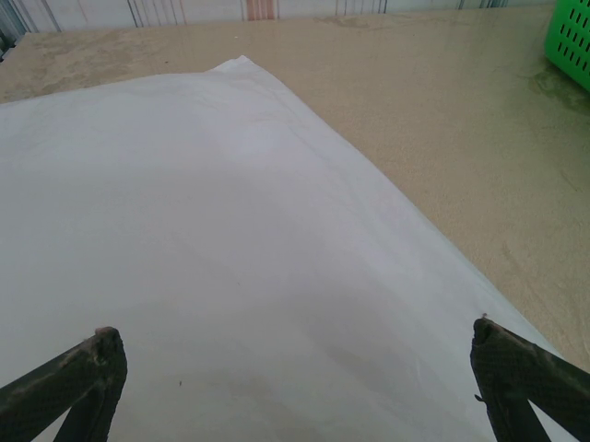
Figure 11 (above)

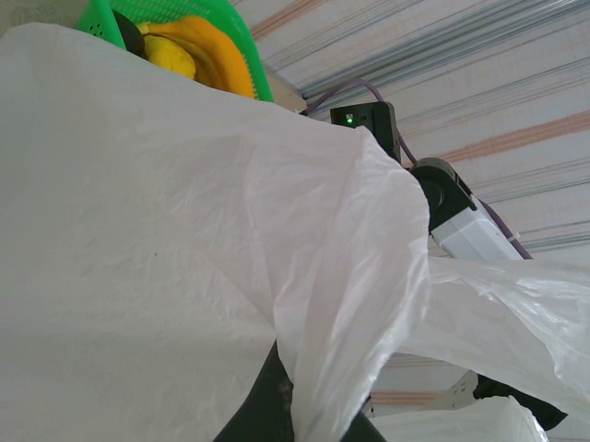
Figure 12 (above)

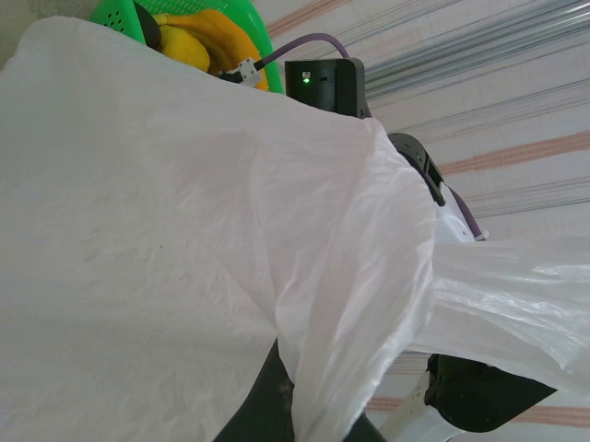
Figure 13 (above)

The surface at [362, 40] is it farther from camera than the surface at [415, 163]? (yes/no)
Yes
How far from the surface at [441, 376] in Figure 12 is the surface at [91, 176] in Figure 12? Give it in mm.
846 millimeters
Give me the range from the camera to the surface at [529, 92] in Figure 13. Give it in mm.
747 millimeters
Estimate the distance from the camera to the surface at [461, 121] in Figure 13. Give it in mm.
807 millimeters
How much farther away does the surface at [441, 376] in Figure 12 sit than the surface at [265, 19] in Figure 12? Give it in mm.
136 millimeters
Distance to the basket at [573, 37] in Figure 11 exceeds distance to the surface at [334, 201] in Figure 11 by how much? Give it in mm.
50 millimeters
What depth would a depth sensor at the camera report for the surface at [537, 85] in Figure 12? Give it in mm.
731 millimeters
